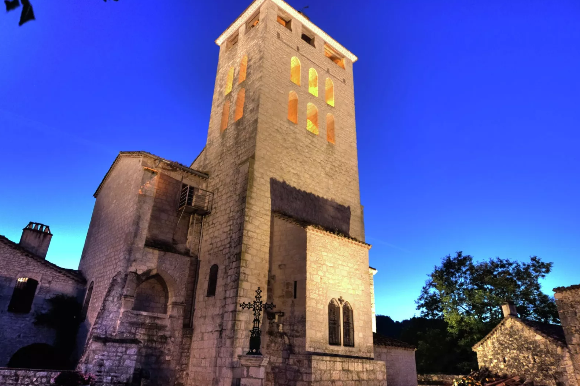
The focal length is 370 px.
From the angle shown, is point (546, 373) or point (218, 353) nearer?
point (218, 353)

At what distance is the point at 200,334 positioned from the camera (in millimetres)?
13758

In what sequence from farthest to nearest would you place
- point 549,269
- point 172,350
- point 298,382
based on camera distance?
1. point 549,269
2. point 172,350
3. point 298,382

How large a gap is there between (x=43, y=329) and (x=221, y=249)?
8.30m

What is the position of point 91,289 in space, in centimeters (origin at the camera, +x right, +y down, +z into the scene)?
(-868, 420, 1617)

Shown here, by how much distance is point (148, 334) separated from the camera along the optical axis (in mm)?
13233

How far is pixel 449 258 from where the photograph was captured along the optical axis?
2724 cm

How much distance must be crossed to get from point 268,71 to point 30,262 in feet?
44.9

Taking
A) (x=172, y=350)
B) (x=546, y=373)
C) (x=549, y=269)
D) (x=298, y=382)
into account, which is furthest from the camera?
(x=549, y=269)

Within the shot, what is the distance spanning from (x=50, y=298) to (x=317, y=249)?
470 inches

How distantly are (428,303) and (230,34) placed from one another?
917 inches

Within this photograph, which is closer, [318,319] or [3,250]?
[318,319]

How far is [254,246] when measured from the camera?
1375 centimetres

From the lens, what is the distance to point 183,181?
16871 millimetres

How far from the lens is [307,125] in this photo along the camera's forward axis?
20358 millimetres

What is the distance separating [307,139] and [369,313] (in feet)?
28.0

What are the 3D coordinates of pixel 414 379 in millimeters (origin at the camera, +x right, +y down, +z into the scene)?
(5913, 8883, 17665)

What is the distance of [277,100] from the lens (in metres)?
17.7

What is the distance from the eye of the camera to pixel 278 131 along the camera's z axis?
55.5 ft

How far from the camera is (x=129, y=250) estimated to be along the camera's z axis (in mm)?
13888

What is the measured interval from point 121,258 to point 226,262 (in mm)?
3998

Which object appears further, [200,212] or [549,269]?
[549,269]

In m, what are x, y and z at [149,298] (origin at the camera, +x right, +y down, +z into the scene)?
(-5.42, 4.07, 14.30)
